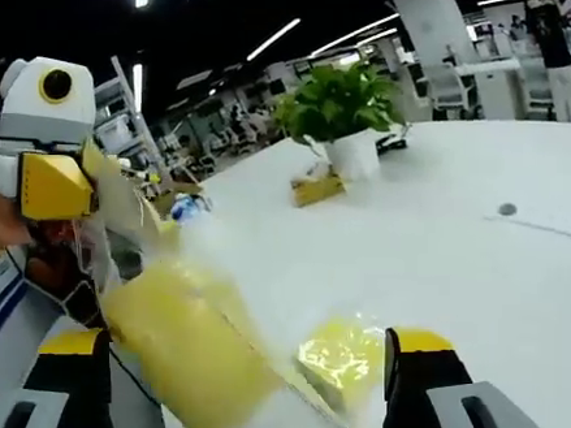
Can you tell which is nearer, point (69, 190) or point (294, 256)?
point (69, 190)

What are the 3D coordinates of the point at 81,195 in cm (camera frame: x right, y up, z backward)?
(-6.3, 0.6, -6.8)

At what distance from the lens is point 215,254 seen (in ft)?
2.191

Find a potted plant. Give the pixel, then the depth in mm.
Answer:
(342, 120), 650 mm

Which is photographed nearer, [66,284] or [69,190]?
[69,190]

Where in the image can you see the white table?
(531,295)

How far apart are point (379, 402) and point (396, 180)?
1.799 feet

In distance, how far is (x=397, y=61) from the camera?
176.09 inches

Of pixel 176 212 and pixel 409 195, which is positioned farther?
pixel 176 212

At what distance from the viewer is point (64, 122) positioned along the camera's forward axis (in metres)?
0.135

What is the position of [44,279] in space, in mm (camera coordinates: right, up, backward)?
(-1559, -443, -1254)

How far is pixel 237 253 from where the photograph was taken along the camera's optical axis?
62.9cm

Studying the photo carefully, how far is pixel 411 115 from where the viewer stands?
425.7 cm

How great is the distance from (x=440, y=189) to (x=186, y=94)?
5.731 m

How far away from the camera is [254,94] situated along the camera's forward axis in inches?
206.78

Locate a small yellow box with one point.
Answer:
(316, 185)

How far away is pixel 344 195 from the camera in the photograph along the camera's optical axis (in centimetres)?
69.5

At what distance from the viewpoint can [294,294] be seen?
42.4 centimetres

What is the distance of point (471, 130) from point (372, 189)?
48.8 cm

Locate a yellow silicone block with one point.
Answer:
(186, 354)

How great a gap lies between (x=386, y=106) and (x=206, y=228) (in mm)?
665
